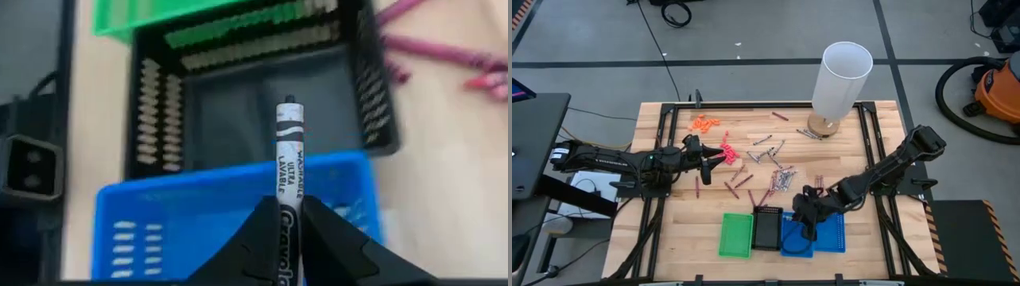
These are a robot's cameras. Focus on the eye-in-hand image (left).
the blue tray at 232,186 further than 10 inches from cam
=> Nope.
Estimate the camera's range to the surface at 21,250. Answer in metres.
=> 0.263
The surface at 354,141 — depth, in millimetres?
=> 213
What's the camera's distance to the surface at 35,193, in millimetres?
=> 240
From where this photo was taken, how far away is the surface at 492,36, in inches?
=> 8.3
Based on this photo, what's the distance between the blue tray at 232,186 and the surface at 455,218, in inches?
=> 5.0
